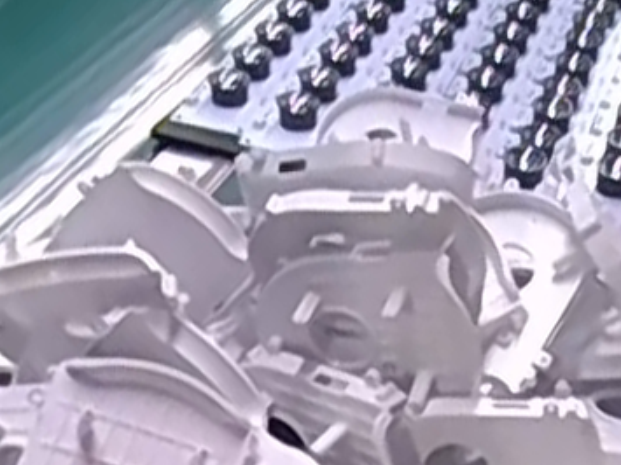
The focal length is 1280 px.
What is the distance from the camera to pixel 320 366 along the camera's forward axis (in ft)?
1.502

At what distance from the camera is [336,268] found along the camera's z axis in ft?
1.460

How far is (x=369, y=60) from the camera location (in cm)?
75.1

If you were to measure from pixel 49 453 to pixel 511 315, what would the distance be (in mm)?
171

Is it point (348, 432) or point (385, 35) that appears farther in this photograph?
point (385, 35)

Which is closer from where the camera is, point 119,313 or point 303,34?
point 119,313

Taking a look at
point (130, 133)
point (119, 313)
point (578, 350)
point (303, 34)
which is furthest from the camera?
point (303, 34)

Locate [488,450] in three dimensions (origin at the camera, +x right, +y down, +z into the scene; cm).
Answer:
(6.3, 7.8, 45.5)

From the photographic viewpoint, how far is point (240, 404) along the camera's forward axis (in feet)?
1.452

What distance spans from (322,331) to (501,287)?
0.224 ft

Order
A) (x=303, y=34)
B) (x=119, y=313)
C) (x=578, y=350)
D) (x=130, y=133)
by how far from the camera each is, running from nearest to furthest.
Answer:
1. (x=119, y=313)
2. (x=578, y=350)
3. (x=130, y=133)
4. (x=303, y=34)

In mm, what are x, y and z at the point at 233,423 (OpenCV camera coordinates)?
(-24, 61, 421)

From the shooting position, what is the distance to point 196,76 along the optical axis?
71.2 centimetres

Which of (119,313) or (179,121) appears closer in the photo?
(119,313)

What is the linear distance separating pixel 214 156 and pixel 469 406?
0.282 m

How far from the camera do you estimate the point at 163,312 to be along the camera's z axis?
43.8 centimetres

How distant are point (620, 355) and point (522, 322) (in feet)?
0.155

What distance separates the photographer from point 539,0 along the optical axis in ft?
2.652

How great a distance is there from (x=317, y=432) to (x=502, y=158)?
0.836ft

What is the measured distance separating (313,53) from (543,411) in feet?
1.183

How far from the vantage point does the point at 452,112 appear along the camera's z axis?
0.646m

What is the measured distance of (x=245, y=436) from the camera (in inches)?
16.63

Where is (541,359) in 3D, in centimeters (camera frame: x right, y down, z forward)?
(8.3, 4.6, 45.7)
